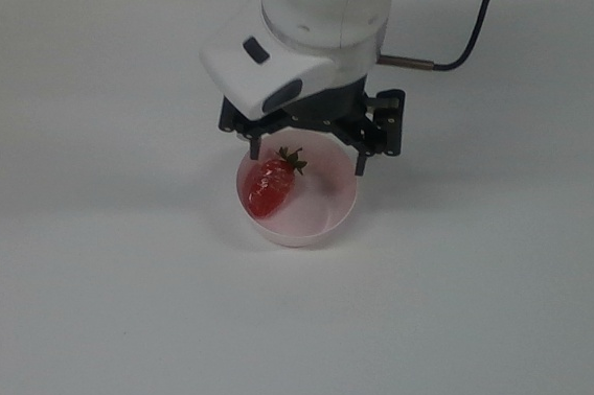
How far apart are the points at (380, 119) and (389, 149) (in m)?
0.038
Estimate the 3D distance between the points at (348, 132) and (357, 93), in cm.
6.4
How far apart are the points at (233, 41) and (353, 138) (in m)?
0.162
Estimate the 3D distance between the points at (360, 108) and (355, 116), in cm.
0.9
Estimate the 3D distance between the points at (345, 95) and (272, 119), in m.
0.089
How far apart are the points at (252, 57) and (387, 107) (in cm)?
14.7
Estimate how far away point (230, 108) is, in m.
0.744
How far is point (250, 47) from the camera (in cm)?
62.1
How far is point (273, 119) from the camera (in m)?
0.744
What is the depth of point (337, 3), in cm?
56.0
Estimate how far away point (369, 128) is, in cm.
77.6
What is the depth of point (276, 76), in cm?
61.3
